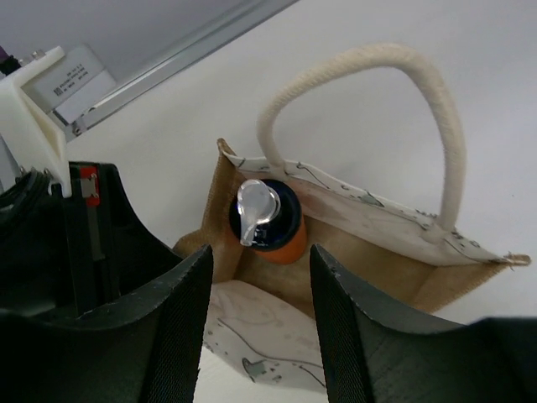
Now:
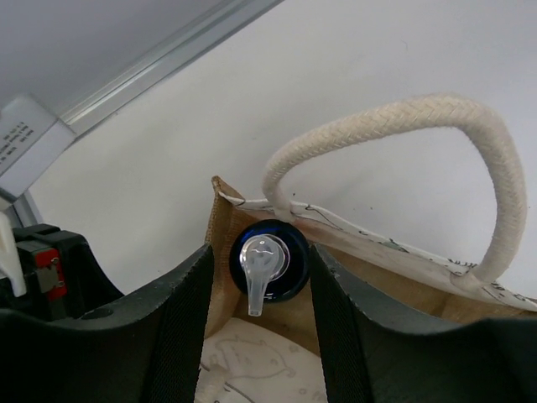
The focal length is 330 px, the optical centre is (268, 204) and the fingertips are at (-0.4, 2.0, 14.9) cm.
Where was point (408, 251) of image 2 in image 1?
[382, 204]
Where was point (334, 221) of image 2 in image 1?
[320, 178]
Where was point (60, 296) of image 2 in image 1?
[95, 205]
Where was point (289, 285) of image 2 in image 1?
[279, 232]
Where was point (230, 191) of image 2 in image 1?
[232, 153]
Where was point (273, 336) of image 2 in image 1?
[266, 295]
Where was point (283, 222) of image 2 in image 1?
[277, 181]
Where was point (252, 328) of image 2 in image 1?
[248, 287]
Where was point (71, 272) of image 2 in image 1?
[104, 190]
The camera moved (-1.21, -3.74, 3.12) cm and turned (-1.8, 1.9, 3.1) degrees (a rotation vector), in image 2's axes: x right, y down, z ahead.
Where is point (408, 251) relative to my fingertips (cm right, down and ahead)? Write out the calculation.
Same point in image 1: (382, 204)
Lens distortion: small
Corrected for the turn = (382, 204) rotated by (1.8, -1.9, -3.1) degrees = (370, 188)
Shift in y = 188 - 251 = -63 px
Pixels from centre = 188 - 204 = -16 px
Depth = (focal length × move down - pixels from centre × move ahead) / shift = (330 × (-3.74) - (-16) × 3.12) / (-63) = (-1234.2 - (-49.92)) / (-63) = -1184.28 / (-63) = 18.8 cm
Right of the camera = (x - centre x) × depth / focal length = (408 - 268) × 18.8 / 330 = 8.0 cm
Down from the camera = (y - centre y) × depth / focal length = (251 - 204) × 18.8 / 330 = 2.7 cm
From the fingertips = (right, down, depth) - fingertips = (8.0, 2.7, 18.8) - (-0.4, 2.0, 14.9) = (8.4, 0.7, 3.9) cm
Would closing now pinch that exact spot? no
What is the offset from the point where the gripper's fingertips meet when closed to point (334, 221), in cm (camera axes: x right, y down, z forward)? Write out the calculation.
Same point in image 1: (320, 178)
Lens distortion: small
Corrected for the turn = (320, 178) rotated by (1.8, -1.9, -3.1) degrees = (307, 165)
Shift in y = 165 - 221 = -56 px
Pixels from centre = 165 - 204 = -39 px
Depth = (focal length × move down - pixels from centre × move ahead) / shift = (330 × (-3.74) - (-39) × 3.12) / (-56) = (-1234.2 - (-121.68)) / (-56) = -1112.52 / (-56) = 19.9 cm
Right of the camera = (x - centre x) × depth / focal length = (334 - 268) × 19.9 / 330 = 4.0 cm
Down from the camera = (y - centre y) × depth / focal length = (221 - 204) × 19.9 / 330 = 1.0 cm
From the fingertips = (right, down, depth) - fingertips = (4.0, 1.0, 19.9) - (-0.4, 2.0, 14.9) = (4.4, -1.0, 5.0) cm
Would closing now pinch that exact spot? no
